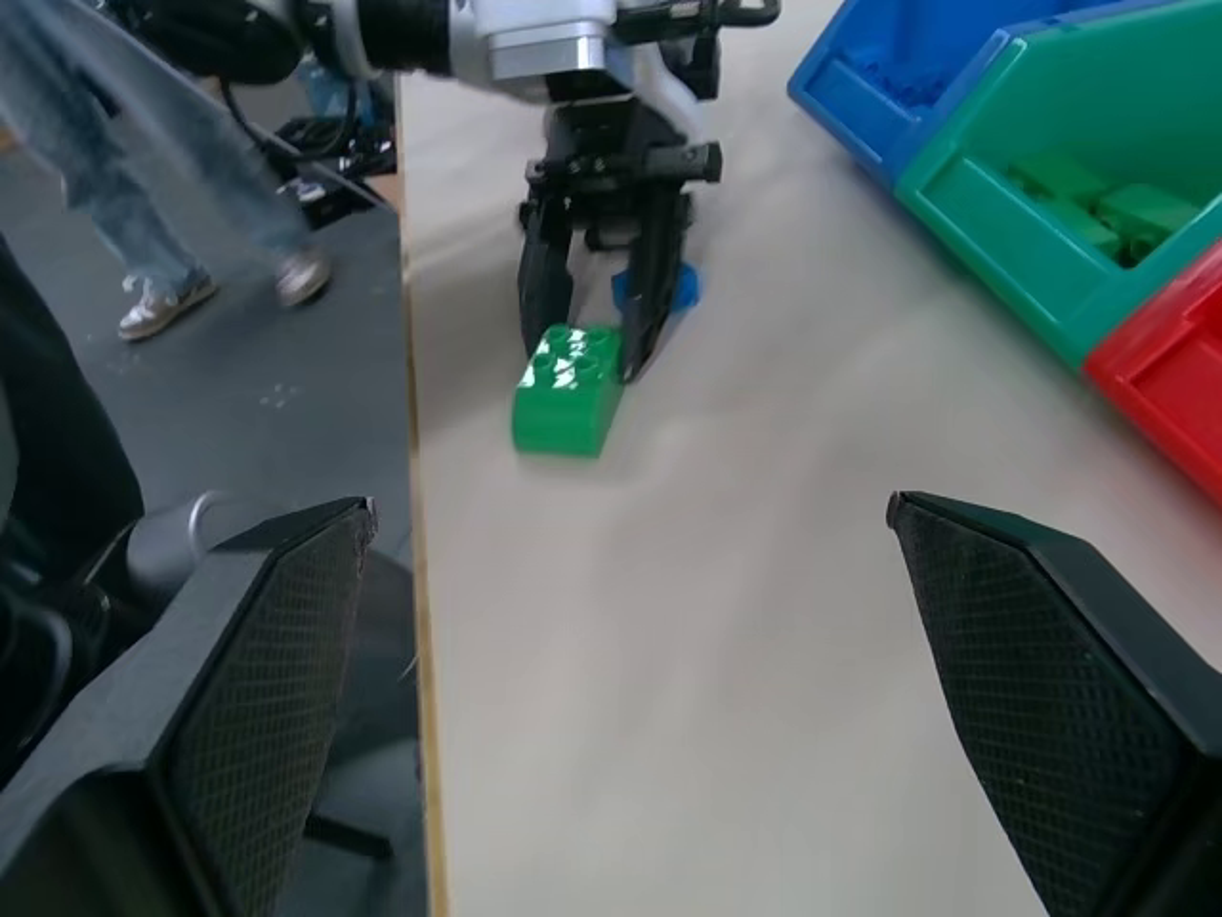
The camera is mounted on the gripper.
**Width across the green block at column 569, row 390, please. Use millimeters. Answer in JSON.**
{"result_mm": 37}

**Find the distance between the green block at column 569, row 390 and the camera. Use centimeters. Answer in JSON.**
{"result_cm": 26.1}

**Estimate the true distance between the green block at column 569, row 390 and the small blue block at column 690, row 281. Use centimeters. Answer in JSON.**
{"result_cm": 8.1}

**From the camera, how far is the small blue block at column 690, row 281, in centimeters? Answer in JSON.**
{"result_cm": 30.6}

